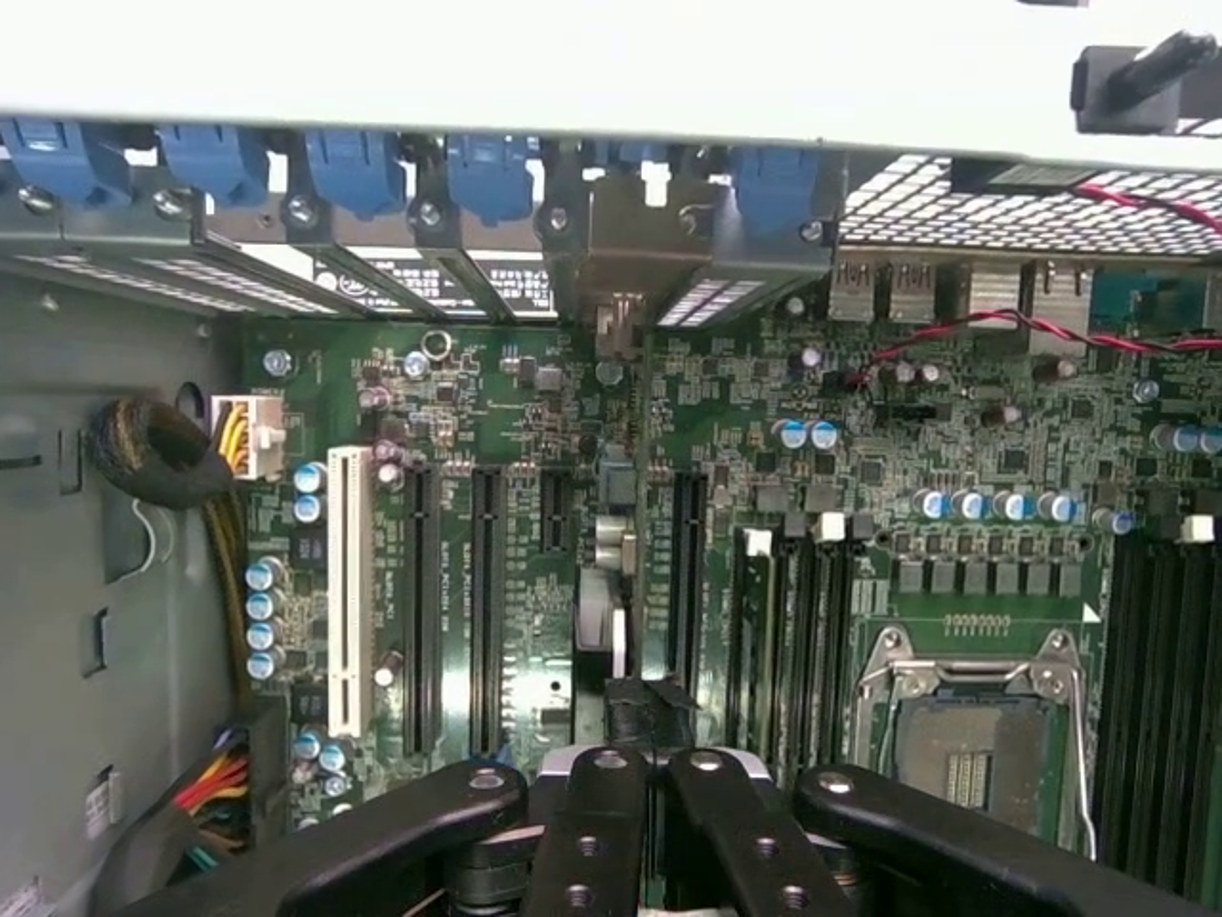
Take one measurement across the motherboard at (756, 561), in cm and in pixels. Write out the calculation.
Actual size ≈ 27.4 cm
Opposite edges: (249, 544), (1114, 573)
Size in pixels = √((1114 − 249)² + (573 − 544)²) = 865 px
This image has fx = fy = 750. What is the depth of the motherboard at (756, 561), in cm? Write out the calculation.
Depth = focal length × actual size ÷ size in pixels = 750 × 27.4 ÷ 865 = 23.8 cm
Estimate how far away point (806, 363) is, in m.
0.222
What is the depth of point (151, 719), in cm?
19.4
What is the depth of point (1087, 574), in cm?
24.1
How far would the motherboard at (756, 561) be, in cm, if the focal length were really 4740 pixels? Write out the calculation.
Depth = focal length × actual size ÷ size in pixels = 4740 × 27.4 ÷ 865 = 150.1 cm
